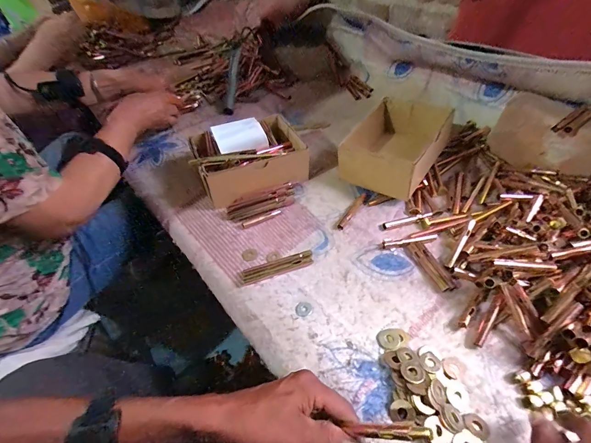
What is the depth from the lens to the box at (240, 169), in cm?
55.5
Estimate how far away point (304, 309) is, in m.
0.417
